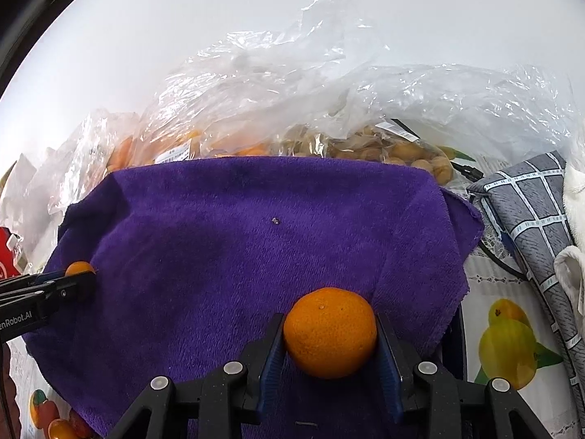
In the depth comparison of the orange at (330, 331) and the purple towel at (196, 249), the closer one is the orange.
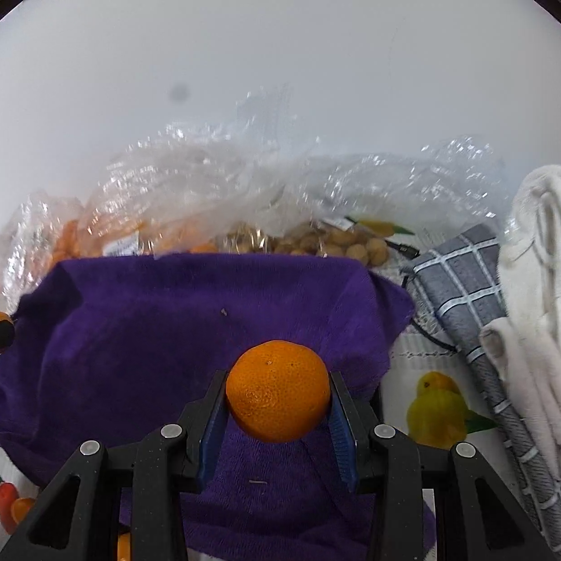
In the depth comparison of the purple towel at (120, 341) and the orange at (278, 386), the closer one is the orange.
